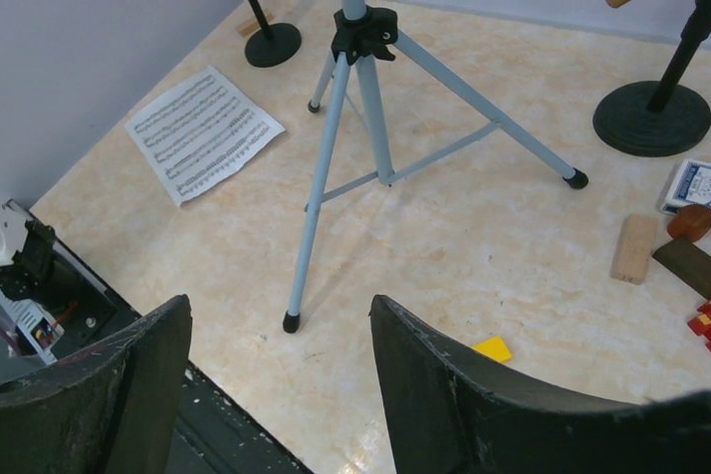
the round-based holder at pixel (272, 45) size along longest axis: 109 millimeters
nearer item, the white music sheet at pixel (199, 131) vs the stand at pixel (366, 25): the stand
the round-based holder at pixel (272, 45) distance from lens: 810 millimeters
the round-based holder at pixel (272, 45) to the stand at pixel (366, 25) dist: 500 millimeters
